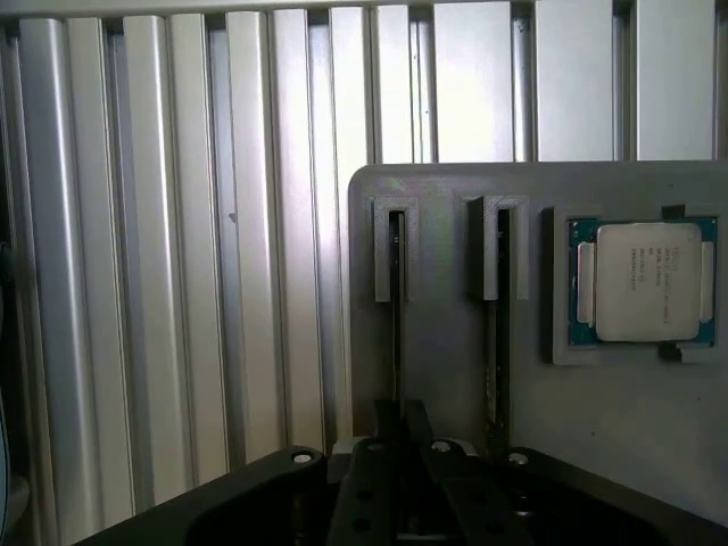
What distance separates the spot at (428, 123) from the camera? I need it in cm. Just the number.
17.7

distance camera the spot at (592, 173)
I need it in cm. Just the number.
16.8

What's the z-distance of the spot at (65, 446) from the camera? I need it in cm. Just the number.
18.3

How far apart, point to point, are the spot at (162, 476) and the spot at (428, 123)? I need it in cm. Just the number.
18.0

How far into the scene is the spot at (464, 267), counting from the camera? I need it in cm. Just the number.
16.9

Measure the spot at (108, 85) to the spot at (65, 446), straight line. I need it in cm. Just the number.
14.8

Could you estimate how far the spot at (108, 85) is from the camera? I need it in cm. Just the number.
17.8

